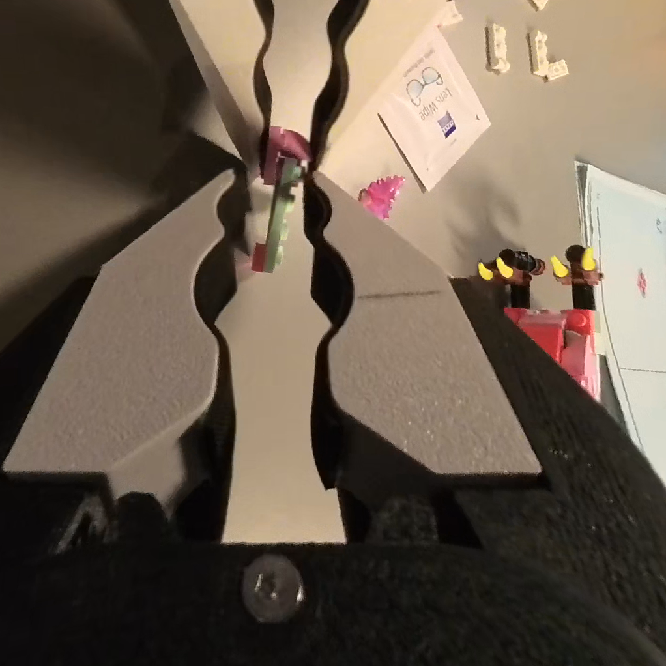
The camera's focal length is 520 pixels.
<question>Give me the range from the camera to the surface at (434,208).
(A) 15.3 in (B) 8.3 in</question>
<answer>B</answer>
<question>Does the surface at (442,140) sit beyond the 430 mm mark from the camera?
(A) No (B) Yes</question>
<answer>A</answer>
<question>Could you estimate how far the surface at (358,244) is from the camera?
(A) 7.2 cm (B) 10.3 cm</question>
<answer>B</answer>
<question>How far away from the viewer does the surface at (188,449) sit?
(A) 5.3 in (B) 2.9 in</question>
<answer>B</answer>
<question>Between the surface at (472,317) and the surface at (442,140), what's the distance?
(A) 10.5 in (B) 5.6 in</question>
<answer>B</answer>
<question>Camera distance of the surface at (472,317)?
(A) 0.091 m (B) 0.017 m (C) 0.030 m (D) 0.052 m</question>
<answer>A</answer>
